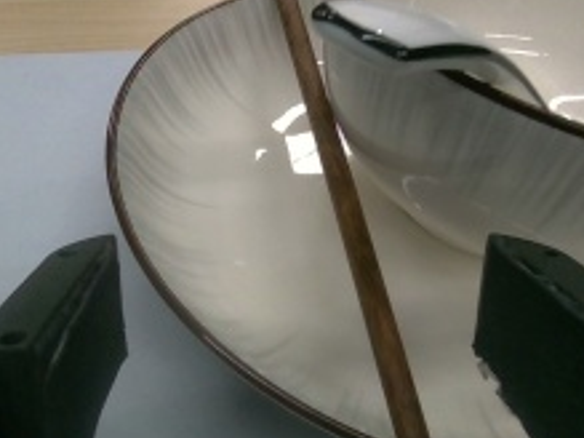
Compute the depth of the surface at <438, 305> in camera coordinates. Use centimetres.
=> Close to 15.3 cm.
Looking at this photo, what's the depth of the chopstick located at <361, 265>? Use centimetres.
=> Roughly 11.8 cm.
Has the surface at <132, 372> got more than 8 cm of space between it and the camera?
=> yes
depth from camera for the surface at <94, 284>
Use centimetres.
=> Roughly 8.1 cm.
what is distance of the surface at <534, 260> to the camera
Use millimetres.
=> 85 mm from the camera.
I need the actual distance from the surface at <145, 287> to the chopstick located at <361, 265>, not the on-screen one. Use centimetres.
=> Close to 6.3 cm.
